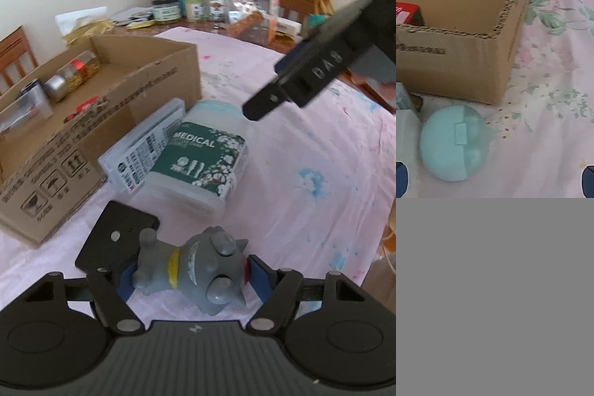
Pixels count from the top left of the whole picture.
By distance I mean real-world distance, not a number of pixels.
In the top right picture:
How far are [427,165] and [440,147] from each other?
0.016 metres

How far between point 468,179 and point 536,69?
11.7cm

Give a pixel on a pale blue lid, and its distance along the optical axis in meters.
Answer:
(455, 145), 0.185 meters

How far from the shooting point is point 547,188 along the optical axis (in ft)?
0.612

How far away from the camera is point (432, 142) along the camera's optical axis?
0.186 metres

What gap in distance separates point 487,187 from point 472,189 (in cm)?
1.1

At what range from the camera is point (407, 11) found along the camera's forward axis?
9.43 inches

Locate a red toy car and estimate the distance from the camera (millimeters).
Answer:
[399, 14], 238 millimeters

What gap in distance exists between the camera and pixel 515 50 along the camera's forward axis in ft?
0.808

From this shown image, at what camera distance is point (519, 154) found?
0.665 ft

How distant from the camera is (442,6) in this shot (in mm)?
289

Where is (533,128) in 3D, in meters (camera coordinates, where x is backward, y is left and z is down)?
(-0.214, -0.031, 0.024)

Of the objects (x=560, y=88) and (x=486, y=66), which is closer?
(x=486, y=66)

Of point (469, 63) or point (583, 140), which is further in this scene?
point (583, 140)

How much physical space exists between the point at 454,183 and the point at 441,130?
4.0cm

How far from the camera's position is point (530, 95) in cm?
23.1

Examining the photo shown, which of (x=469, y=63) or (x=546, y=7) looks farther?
(x=546, y=7)

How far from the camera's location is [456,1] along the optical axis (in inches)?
11.49

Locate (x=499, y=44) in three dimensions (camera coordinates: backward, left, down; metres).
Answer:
(-0.169, -0.003, -0.034)
